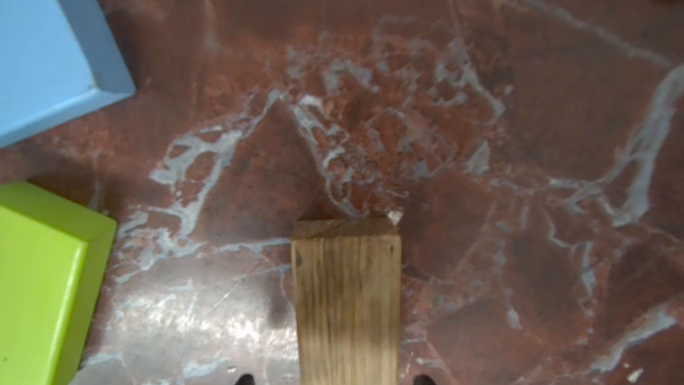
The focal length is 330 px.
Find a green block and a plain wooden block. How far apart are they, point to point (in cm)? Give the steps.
Green block: at (37, 243), depth ≈ 8.8 cm
Plain wooden block: at (344, 253), depth ≈ 8.8 cm
Offset in the image plane ≈ 8.3 cm
Depth offset = 8.8 − 8.8 = 0.0 cm
Straight-line distance = √(offset in the image plane² + depth offset²) = √(8.3² + 0.0²) = 8.3 cm
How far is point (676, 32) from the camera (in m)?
0.085
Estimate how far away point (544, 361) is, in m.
0.114
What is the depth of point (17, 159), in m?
0.097
